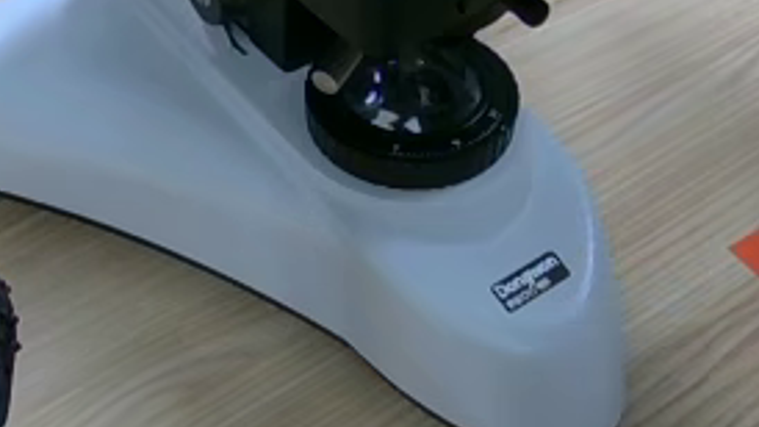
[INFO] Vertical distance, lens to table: 30.2 cm
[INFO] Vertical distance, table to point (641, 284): 0.0 cm
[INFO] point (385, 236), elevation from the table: 6.6 cm
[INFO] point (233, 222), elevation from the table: 4.6 cm
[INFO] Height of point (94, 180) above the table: 3.7 cm
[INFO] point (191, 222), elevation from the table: 3.7 cm
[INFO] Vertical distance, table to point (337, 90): 9.2 cm
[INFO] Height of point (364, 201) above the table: 7.2 cm
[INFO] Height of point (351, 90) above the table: 9.2 cm
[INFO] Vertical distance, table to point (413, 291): 5.9 cm
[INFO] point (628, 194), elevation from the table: 0.0 cm
